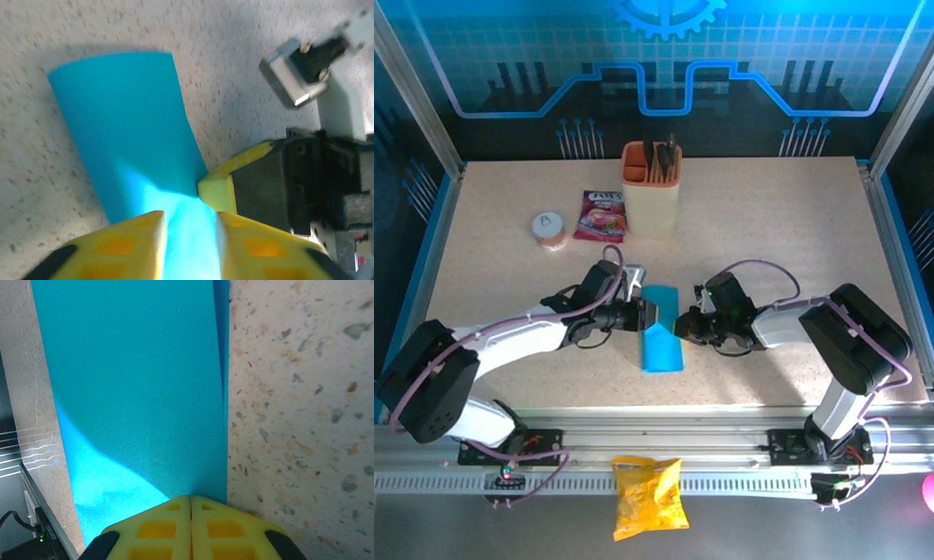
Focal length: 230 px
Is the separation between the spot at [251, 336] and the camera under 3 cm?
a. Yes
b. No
b.
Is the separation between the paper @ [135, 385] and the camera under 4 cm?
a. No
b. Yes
a.
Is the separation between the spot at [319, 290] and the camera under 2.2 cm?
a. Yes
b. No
b.
